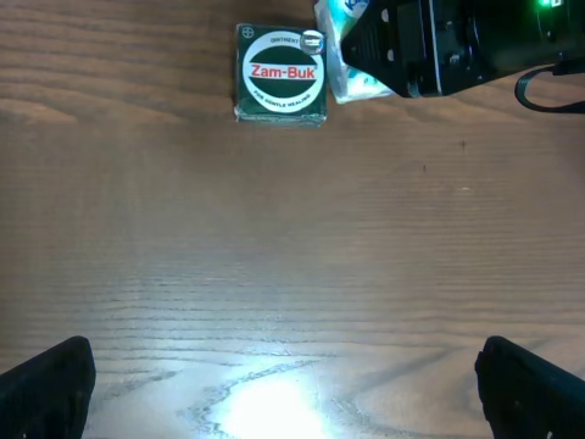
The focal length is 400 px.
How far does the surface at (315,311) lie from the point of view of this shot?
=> 0.302 meters.
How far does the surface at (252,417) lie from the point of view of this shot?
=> 0.298 meters.
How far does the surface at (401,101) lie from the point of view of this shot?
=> 0.308 meters.
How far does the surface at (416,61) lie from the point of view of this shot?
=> 0.201 meters.
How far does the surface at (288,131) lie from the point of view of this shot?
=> 0.296 meters.
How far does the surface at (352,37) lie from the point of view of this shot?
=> 0.250 meters.
